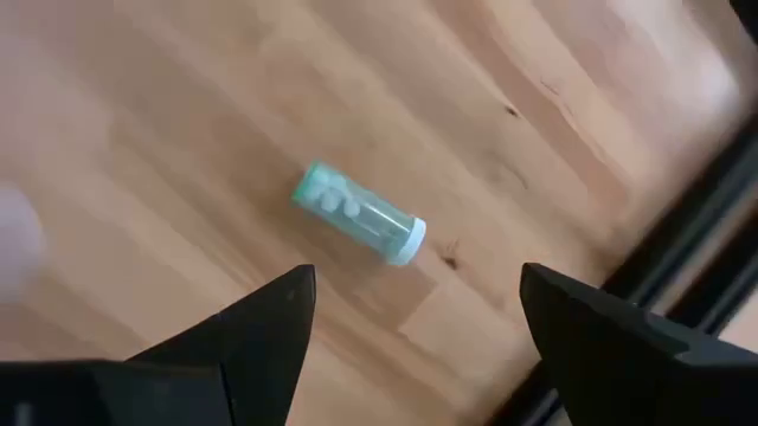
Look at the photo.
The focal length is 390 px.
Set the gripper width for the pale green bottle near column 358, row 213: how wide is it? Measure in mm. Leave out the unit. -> 23
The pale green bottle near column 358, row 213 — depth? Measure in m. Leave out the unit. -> 0.177
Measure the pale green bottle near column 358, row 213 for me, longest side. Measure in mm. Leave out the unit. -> 63
